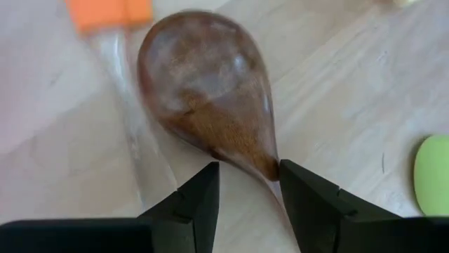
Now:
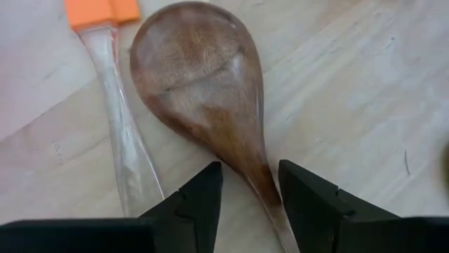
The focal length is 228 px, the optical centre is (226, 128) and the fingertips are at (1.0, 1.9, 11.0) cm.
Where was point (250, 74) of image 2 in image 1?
[263, 90]
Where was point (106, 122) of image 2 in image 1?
[120, 129]
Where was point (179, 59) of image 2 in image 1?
[194, 77]
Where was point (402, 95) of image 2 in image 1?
[386, 105]
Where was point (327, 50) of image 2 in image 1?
[330, 62]
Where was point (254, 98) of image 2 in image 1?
[267, 112]
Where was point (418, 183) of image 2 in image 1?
[390, 179]
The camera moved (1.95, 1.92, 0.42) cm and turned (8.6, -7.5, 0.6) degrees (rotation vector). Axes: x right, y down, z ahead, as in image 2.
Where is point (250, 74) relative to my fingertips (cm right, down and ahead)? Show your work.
Match in image 1: (263, 90)
Lens distortion: small
With the camera's turn undone = (263, 90) rotated by (-8.6, 7.5, -0.6) degrees = (294, 123)
Disparity in y = 123 − 74 = 49 px
Pixels from centre = 123 − 128 = -5 px
Depth = (focal length × move down − pixels from centre × move ahead) / disparity = (228 × 1.92 − (-5) × 0.42) / 49 = (437.76 − (-2.1)) / 49 = 439.86 / 49 = 9.0 cm
Right of the camera = (x − centre x) × depth / focal length = (250 − 226) × 9.0 / 228 = 0.9 cm
Down from the camera = (y − centre y) × depth / focal length = (74 − 128) × 9.0 / 228 = -2.1 cm
Offset = (right, down, depth) − fingertips = (0.9, -2.1, 9.0) − (1.0, 1.9, 11.0) = (-0.1, -4.0, -2.0) cm
Between the fingers? no
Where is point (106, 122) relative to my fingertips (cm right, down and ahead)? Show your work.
Match in image 1: (120, 129)
Lens distortion: small
With the camera's turn undone = (120, 129) rotated by (-8.6, 7.5, -0.6) degrees = (154, 164)
Disparity in x = 154 − 106 = 48 px
Pixels from centre = 154 − 226 = -72 px
Depth = (focal length × move right − pixels from centre × move ahead) / disparity = (228 × 1.95 − (-72) × 0.42) / 48 = (444.6 − (-30.24)) / 48 = 474.84 / 48 = 9.9 cm
Right of the camera = (x − centre x) × depth / focal length = (106 − 226) × 9.9 / 228 = -5.2 cm
Down from the camera = (y − centre y) × depth / focal length = (122 − 128) × 9.9 / 228 = -0.3 cm
Offset = (right, down, depth) − fingertips = (-5.2, -0.3, 9.9) − (1.0, 1.9, 11.0) = (-6.2, -2.2, -1.1) cm
Between the fingers? no
